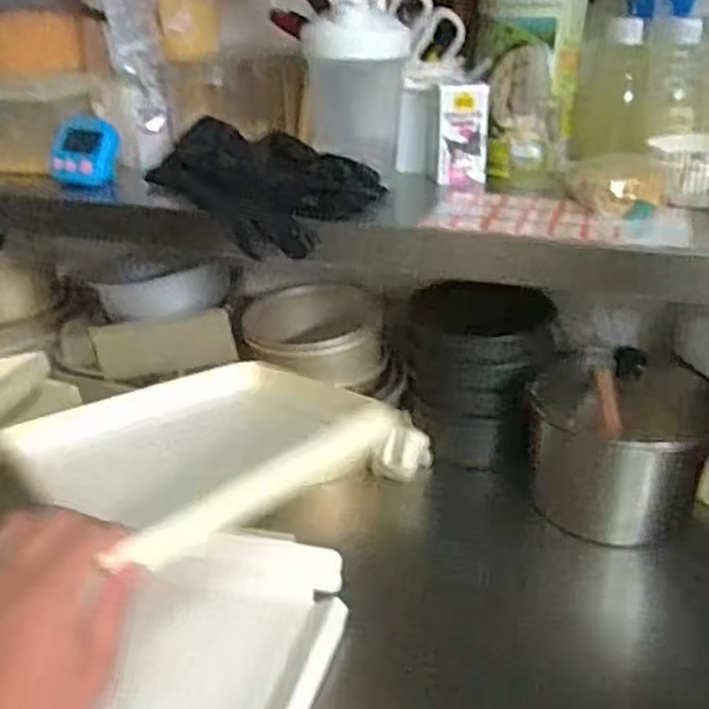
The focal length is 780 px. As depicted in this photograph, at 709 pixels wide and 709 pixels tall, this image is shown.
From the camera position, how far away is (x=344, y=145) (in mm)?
716

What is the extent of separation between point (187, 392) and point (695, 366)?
522 millimetres

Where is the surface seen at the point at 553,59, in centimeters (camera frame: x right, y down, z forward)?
(17.8, -26.3, 69.1)

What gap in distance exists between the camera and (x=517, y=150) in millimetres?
720

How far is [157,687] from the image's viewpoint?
1.920 feet

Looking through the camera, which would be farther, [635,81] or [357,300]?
[357,300]

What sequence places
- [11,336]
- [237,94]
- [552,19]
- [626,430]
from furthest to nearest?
[11,336] > [626,430] > [237,94] > [552,19]

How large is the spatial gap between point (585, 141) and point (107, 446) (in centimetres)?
52.4

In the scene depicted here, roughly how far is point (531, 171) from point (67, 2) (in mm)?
459

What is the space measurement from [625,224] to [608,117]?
0.175 m

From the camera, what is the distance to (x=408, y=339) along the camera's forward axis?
0.874 m

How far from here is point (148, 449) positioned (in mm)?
701

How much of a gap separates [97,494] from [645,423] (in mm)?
571

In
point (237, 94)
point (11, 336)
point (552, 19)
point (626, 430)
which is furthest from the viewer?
point (11, 336)

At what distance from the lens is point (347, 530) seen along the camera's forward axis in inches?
33.37

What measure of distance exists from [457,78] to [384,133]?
92mm

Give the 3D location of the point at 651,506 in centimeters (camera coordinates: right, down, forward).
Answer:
(29.4, 15.0, 75.8)

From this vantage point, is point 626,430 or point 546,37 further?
point 626,430

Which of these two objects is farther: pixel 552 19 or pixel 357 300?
pixel 357 300

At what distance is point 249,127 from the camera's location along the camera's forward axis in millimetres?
790

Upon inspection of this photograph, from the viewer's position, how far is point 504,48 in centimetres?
70.3

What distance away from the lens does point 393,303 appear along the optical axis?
35.47 inches

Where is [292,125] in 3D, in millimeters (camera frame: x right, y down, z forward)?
(-62, -230, 788)
